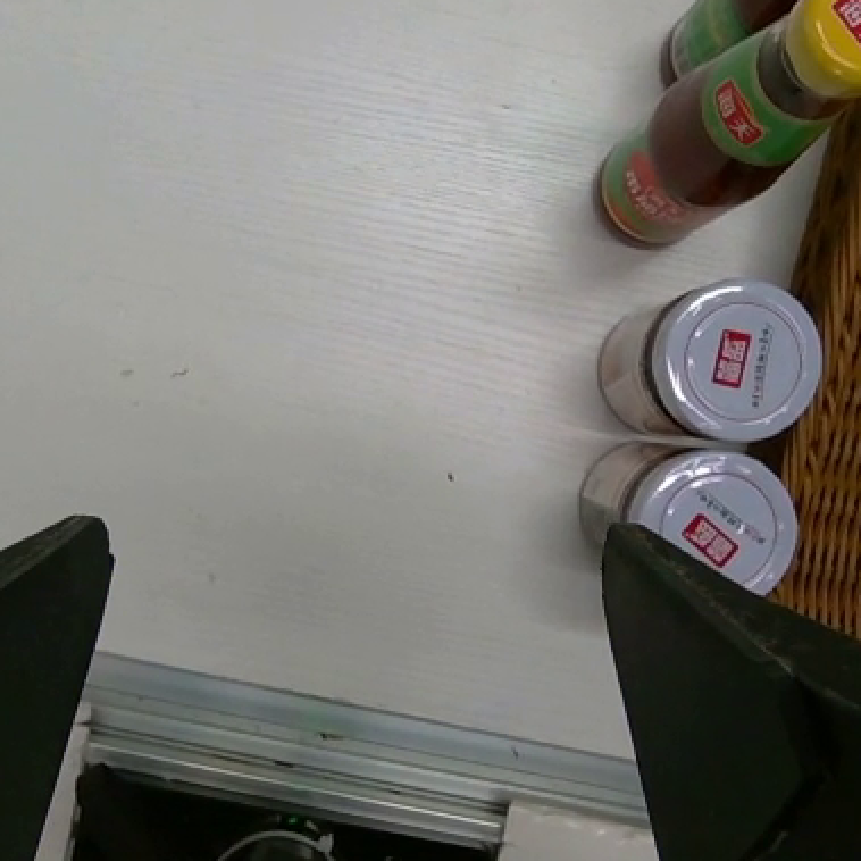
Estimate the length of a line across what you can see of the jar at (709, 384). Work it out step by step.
Physical size ≈ 5.5 cm
Edges: (709, 287), (709, 437)
Size in pixels = 437 − 287 = 150 px
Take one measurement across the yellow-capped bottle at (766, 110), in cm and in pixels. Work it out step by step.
Physical size ≈ 4.0 cm
Edges: (724, 53), (799, 156)
Size in pixels = √((799 − 724)² + (156 − 53)²) = 127 px
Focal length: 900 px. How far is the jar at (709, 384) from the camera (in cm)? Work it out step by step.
Depth = focal length × physical size ÷ size in pixels = 900 × 5.5 ÷ 150 = 33.0 cm
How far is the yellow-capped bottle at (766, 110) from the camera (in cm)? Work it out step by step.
Depth = focal length × physical size ÷ size in pixels = 900 × 4.0 ÷ 127 = 28.3 cm
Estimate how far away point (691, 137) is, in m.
0.306
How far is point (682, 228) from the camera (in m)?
0.368
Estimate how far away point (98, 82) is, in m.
0.415
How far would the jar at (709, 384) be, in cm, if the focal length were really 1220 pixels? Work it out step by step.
Depth = focal length × physical size ÷ size in pixels = 1220 × 5.5 ÷ 150 = 44.7 cm
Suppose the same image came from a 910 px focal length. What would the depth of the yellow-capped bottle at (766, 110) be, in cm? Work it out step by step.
Depth = focal length × physical size ÷ size in pixels = 910 × 4.0 ÷ 127 = 28.7 cm
